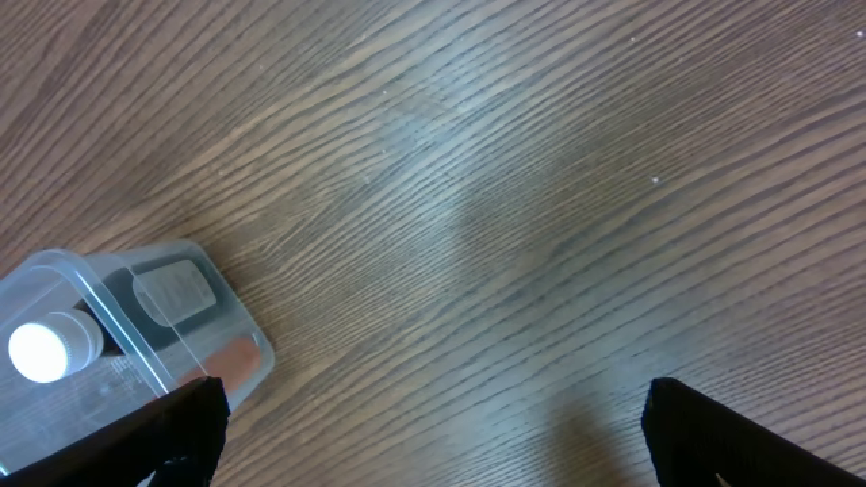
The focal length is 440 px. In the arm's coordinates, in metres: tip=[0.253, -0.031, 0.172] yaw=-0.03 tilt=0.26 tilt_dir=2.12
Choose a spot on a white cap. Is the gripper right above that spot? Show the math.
White cap: at (56, 344)
Going straight down, the gripper lands at: (473, 236)
Error right in the image ≈ -0.183 m
Error up in the image ≈ -0.034 m
Image right, in the arm's axes = (cos(yaw), sin(yaw)) = (cos(-0.03), sin(-0.03)) = (1.000, -0.030)
Image up, in the arm's axes = (-sin(yaw), cos(yaw)) = (0.030, 1.000)
Move = error right · image right + error up · image up = -0.183 · (1.000, -0.030) + (-0.034) · (0.030, 1.000) = (-0.184, -0.029) m
Goal = tip + move = (0.253, -0.031) + (-0.184, -0.029) = (0.069, -0.060) m
Distance to move = √((-0.184)² + (-0.029)²) = 0.186 m
Lined up (within 0.02 m)? 0.186 ≥ 0.02, so no
